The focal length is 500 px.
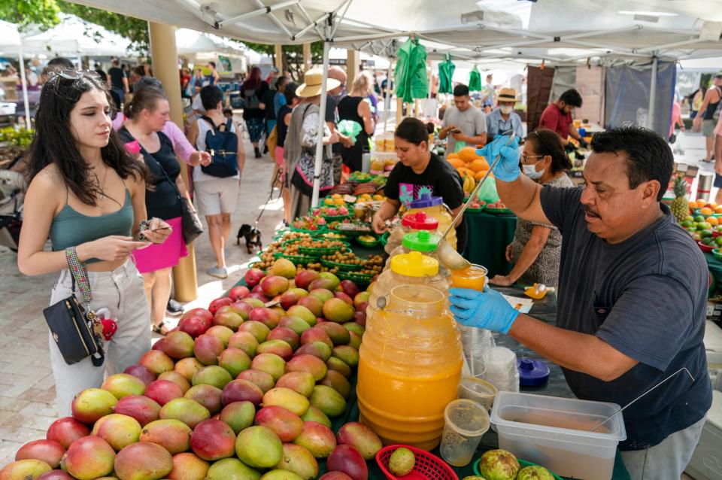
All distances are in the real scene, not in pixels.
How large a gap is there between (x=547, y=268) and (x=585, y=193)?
7.70ft

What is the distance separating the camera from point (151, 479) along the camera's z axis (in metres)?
1.43

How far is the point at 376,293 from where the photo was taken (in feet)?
6.68

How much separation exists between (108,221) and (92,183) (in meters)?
0.20

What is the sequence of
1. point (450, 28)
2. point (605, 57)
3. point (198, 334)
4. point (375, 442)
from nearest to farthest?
point (375, 442) < point (198, 334) < point (450, 28) < point (605, 57)

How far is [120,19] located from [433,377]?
77.5 feet

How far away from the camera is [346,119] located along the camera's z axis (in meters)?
7.97

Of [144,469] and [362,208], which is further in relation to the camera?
[362,208]

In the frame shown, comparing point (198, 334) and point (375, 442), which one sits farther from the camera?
point (198, 334)

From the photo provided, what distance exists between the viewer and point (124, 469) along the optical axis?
1.42 meters

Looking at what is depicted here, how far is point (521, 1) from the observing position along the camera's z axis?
4.74 metres

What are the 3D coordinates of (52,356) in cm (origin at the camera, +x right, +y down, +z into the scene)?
(-151, 57, 246)

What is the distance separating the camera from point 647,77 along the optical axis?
998cm

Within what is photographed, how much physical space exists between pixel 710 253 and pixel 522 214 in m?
3.13

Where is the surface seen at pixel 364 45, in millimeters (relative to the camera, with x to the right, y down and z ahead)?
(51, -2943, 7617)

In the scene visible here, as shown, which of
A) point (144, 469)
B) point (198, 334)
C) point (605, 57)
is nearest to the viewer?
point (144, 469)

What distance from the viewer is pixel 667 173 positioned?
1.83m

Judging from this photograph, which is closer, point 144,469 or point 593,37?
point 144,469

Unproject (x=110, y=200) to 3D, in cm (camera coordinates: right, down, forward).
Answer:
(-128, -20, 258)

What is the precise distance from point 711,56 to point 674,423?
7.78 metres

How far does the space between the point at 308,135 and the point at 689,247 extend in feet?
15.3

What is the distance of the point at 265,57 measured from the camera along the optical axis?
93.0 ft

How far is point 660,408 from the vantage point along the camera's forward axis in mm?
1961
